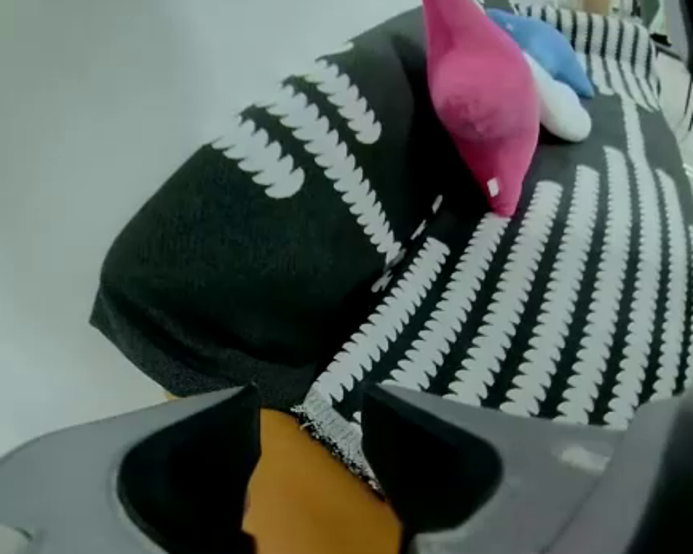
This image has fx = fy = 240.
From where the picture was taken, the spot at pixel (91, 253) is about 16.0 cm away.
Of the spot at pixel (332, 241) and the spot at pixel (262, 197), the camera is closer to the spot at pixel (262, 197).
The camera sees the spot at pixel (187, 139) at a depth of 19.0 cm.
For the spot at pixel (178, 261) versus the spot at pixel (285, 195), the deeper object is the spot at pixel (285, 195).
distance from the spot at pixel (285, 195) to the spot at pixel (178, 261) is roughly 11.5 cm
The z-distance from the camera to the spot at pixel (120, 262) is 15.5 cm.
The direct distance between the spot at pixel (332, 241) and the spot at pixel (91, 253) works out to 25.5 cm.
